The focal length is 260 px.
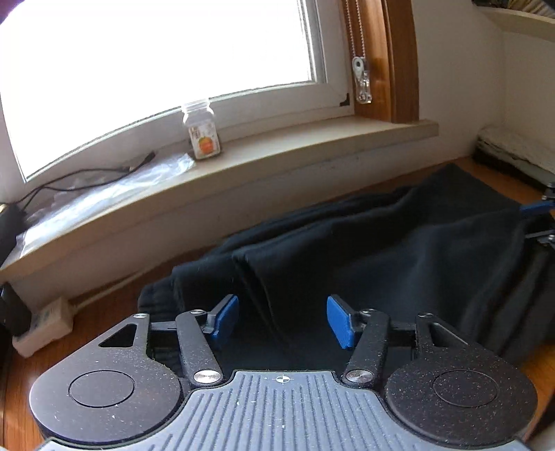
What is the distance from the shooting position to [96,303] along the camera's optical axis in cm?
27.6

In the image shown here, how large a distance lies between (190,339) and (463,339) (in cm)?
9.2

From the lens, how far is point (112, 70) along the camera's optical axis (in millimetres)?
266

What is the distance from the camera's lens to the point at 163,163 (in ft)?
0.985

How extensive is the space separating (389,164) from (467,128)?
0.352m

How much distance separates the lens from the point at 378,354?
68 millimetres

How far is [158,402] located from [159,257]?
306 mm

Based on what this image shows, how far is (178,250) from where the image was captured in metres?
0.330

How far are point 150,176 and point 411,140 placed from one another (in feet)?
1.324

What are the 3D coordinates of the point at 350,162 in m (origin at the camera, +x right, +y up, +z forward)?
(0.109, 0.121, 0.399)

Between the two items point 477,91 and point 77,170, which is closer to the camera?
point 77,170

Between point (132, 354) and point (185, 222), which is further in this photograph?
point (185, 222)

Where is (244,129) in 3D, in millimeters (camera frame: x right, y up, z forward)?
(-64, 172, 388)

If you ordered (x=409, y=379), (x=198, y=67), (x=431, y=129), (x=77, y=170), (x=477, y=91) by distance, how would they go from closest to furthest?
1. (x=409, y=379)
2. (x=77, y=170)
3. (x=198, y=67)
4. (x=431, y=129)
5. (x=477, y=91)

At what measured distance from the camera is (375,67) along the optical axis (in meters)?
0.356

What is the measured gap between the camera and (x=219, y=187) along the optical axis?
0.280m

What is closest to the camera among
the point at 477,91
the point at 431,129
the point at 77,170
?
the point at 77,170

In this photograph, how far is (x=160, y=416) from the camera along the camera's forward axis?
43 mm

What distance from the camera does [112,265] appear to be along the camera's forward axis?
0.957ft

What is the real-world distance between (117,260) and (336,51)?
0.495 meters

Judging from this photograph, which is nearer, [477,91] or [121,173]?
[121,173]

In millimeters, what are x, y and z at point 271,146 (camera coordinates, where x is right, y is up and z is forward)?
(-16, 117, 322)
